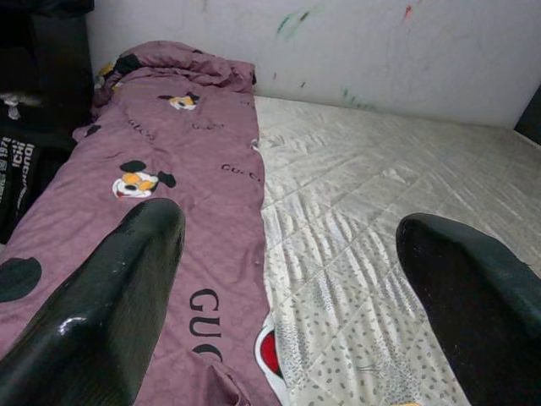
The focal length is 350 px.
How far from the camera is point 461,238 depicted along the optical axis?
7.7 cm

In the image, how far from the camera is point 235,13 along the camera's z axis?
119.5 cm

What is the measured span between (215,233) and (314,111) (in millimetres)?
857

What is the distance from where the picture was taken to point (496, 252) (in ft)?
0.23

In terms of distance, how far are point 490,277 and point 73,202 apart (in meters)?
0.69

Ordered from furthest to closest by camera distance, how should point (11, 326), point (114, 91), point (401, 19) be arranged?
point (401, 19) → point (114, 91) → point (11, 326)

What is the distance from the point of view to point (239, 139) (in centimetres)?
93.0

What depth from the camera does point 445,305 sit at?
79mm

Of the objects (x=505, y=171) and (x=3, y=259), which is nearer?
(x=3, y=259)

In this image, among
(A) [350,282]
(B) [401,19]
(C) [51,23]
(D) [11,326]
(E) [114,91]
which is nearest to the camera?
(D) [11,326]

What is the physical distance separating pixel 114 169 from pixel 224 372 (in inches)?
21.22

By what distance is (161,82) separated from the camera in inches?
45.02

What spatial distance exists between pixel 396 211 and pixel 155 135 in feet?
2.07

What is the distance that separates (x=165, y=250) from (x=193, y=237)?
52.6 cm

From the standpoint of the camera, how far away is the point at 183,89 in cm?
114.0

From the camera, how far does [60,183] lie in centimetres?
66.5

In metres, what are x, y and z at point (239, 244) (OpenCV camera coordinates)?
(-0.057, 0.075, 0.590)

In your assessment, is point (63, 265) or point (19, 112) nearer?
point (63, 265)

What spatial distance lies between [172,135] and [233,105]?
1.014 feet

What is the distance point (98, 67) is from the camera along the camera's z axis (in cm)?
123.1

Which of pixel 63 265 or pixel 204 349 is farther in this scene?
pixel 63 265

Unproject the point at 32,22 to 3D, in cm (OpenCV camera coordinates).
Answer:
(-58.0, -43.2, 82.6)

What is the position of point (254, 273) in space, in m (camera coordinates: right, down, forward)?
(-0.029, 0.113, 0.537)
